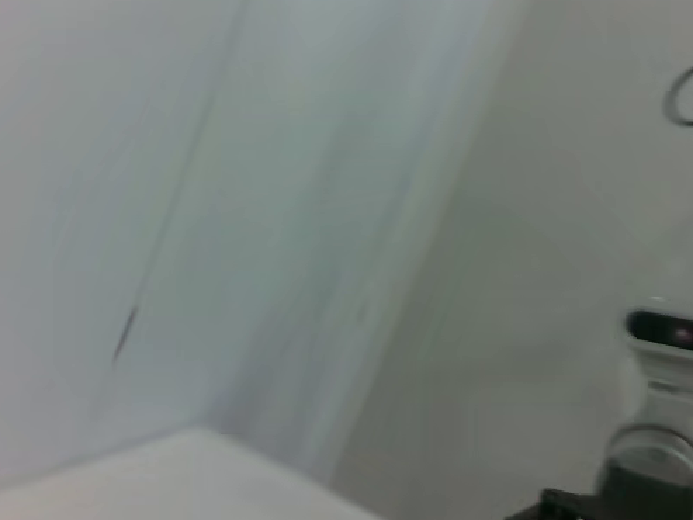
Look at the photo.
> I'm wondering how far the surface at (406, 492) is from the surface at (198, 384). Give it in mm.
912mm
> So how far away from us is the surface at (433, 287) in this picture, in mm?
1662mm
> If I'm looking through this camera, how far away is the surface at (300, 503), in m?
0.844m
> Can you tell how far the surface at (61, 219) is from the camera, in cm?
55.3cm
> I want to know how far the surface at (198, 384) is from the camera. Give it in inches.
34.8in
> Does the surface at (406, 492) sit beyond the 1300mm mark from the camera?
Yes
